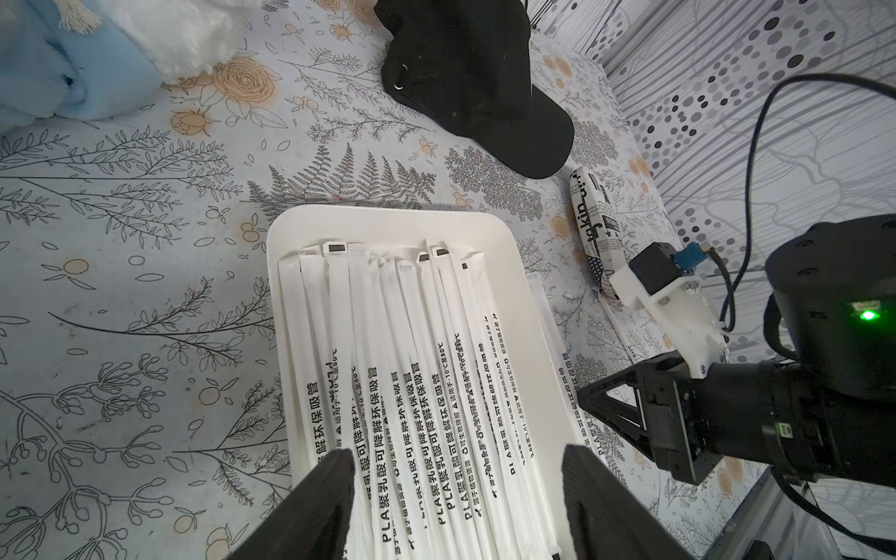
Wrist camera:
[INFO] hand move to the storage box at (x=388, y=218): left by 4.6 centimetres / up by 2.5 centimetres / forward by 15.5 centimetres
